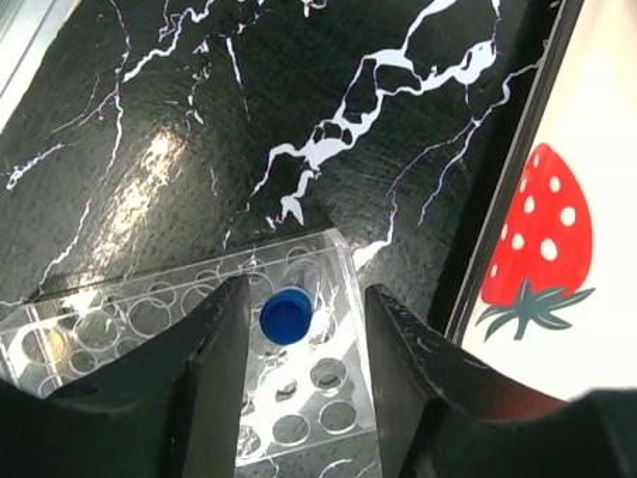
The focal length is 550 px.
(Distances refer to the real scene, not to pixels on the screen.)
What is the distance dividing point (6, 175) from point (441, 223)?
0.175 meters

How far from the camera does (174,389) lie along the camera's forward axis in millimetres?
76

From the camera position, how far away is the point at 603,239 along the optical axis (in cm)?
24.1

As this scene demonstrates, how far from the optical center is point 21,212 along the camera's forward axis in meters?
0.212

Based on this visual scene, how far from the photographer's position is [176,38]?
205 mm

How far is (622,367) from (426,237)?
11.5 centimetres

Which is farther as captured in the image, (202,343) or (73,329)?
(73,329)

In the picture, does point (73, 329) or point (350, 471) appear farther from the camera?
point (350, 471)

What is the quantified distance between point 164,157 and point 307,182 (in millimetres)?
57

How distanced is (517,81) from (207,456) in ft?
0.643

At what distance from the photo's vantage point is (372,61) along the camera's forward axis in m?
0.215

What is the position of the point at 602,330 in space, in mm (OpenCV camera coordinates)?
(130, 42, 250)

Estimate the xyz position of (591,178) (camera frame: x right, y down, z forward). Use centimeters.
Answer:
(11.7, -2.6, 23.4)

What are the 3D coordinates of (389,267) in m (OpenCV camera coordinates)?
(0.030, 0.012, 0.235)

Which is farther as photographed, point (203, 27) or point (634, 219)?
point (634, 219)

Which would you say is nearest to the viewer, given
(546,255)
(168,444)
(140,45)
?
(168,444)

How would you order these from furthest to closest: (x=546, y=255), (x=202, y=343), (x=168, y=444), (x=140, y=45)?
1. (x=546, y=255)
2. (x=140, y=45)
3. (x=202, y=343)
4. (x=168, y=444)

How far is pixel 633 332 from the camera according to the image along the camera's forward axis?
252mm

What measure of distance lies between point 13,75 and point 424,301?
186 mm

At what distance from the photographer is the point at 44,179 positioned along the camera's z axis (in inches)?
8.27

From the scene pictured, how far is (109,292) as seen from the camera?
222 mm

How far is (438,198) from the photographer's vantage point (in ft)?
0.758
